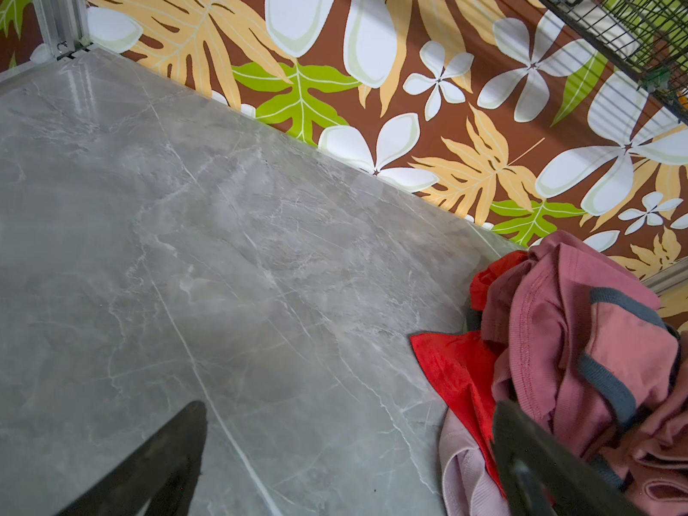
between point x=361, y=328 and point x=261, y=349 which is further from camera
Point x=361, y=328.
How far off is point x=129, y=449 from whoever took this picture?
0.182 meters.
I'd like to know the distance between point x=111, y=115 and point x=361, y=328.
0.358 meters.
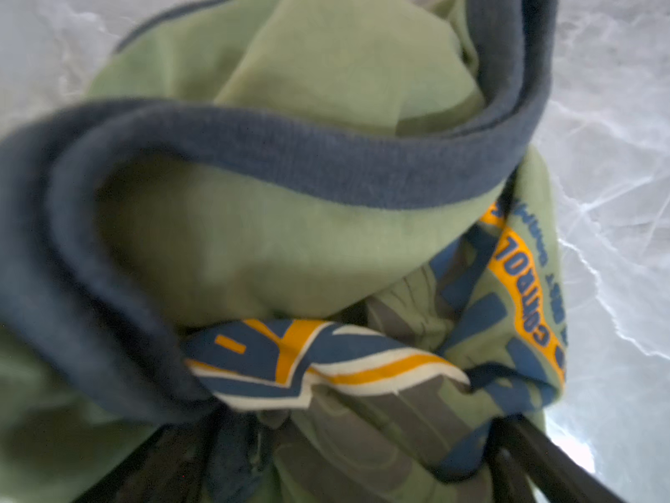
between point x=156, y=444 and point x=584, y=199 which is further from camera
Point x=584, y=199.
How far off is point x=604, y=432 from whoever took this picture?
0.114 meters.
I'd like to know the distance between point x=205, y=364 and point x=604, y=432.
0.158 meters.
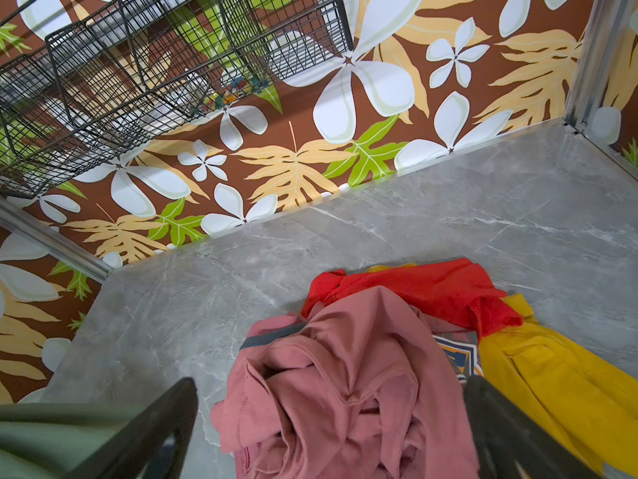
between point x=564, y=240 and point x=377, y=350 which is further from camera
Point x=564, y=240.
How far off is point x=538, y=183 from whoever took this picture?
0.418 meters.
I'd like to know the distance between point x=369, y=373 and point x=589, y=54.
0.583 meters.
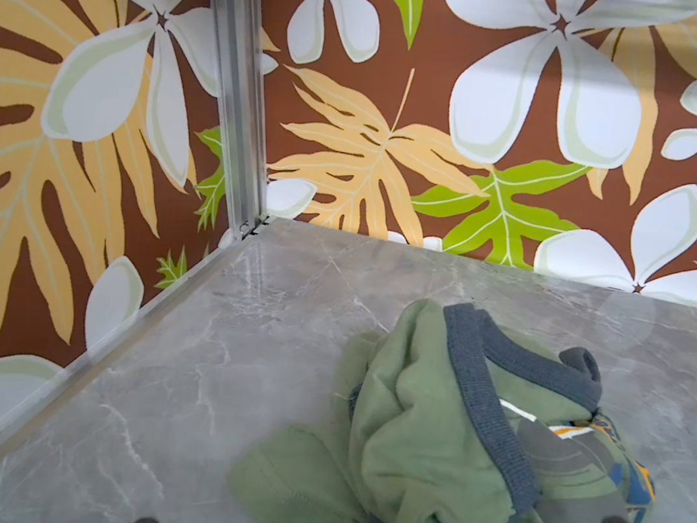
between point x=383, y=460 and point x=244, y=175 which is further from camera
Point x=244, y=175.
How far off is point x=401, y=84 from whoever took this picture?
0.478 meters.
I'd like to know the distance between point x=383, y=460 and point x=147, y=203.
0.360 meters.
